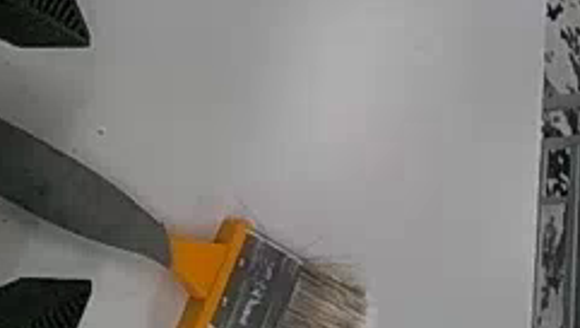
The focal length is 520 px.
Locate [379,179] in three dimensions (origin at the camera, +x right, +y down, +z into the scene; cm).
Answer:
(5.0, 0.9, 30.0)

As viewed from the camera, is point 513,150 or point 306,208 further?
point 513,150

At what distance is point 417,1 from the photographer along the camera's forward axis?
33.8 centimetres

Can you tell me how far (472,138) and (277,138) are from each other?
162mm

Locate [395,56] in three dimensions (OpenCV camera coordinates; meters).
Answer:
(0.064, -0.065, 0.319)

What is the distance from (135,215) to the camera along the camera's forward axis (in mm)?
198

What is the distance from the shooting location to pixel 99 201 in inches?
7.44

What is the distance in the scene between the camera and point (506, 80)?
39.0cm

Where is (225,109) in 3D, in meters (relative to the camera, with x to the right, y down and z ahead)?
(-0.031, -0.025, 0.243)

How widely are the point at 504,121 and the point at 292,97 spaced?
0.191 m

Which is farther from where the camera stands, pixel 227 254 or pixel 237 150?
pixel 237 150

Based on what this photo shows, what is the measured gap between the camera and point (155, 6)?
0.227 meters

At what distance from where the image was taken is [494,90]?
0.380 m

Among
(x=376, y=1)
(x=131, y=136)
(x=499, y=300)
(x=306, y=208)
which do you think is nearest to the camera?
(x=131, y=136)

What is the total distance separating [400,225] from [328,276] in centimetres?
7.3

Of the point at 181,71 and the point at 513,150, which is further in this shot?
the point at 513,150

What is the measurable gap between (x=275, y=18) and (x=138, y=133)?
98 mm

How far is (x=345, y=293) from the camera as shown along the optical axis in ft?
0.846

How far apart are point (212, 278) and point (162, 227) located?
0.098ft

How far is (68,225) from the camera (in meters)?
0.186

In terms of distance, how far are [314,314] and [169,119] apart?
11.1 centimetres

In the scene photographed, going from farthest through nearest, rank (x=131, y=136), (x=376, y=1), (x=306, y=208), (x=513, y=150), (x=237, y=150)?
1. (x=513, y=150)
2. (x=376, y=1)
3. (x=306, y=208)
4. (x=237, y=150)
5. (x=131, y=136)

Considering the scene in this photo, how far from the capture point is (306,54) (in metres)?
0.277
